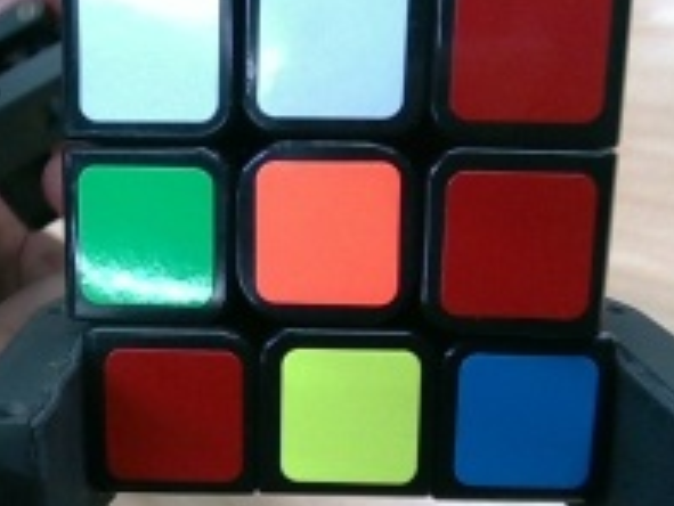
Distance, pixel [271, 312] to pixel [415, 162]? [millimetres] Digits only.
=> 22
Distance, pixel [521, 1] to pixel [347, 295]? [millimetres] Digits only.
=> 33
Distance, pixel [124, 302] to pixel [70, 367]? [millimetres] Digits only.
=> 9
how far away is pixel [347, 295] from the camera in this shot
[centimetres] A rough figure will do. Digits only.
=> 8
